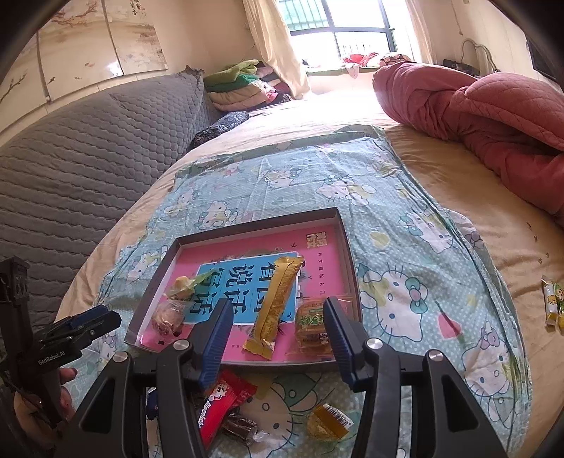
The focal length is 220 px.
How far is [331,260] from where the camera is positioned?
28.3 centimetres

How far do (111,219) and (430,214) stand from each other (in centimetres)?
93.3

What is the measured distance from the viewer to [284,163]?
550mm

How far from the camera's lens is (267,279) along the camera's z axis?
290 millimetres

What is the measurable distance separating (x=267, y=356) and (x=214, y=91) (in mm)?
1963

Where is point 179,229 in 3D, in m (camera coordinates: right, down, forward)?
(-0.232, -0.041, 0.465)

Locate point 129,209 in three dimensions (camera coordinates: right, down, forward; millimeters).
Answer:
(-575, -142, 682)

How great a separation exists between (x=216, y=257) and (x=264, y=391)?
233 millimetres

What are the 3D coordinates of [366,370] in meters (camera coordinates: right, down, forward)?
(0.031, 0.044, 0.064)

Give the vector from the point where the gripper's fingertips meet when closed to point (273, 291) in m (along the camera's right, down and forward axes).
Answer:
(-0.007, 0.011, 0.096)

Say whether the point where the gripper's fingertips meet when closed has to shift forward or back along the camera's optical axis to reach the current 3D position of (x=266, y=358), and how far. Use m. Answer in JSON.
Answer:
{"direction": "forward", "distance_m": 0.075}

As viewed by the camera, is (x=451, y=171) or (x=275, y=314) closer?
(x=275, y=314)

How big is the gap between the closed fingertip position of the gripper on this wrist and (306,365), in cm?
8.0

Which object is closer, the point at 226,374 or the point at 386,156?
the point at 226,374

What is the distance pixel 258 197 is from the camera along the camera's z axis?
462 millimetres

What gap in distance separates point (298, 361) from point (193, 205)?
472 millimetres

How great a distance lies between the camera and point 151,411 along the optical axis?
14.4 cm

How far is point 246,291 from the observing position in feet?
0.93

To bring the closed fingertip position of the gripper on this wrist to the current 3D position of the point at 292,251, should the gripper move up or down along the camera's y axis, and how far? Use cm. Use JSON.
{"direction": "up", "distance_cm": 3.0}

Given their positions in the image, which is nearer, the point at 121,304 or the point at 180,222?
the point at 121,304

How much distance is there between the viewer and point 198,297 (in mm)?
297

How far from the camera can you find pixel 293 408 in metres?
0.16

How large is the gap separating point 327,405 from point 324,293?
0.13 metres

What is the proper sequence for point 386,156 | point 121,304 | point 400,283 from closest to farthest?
point 400,283, point 121,304, point 386,156

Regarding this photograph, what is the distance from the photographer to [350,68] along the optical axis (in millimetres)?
1877

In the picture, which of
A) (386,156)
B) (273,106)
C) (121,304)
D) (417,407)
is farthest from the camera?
(273,106)
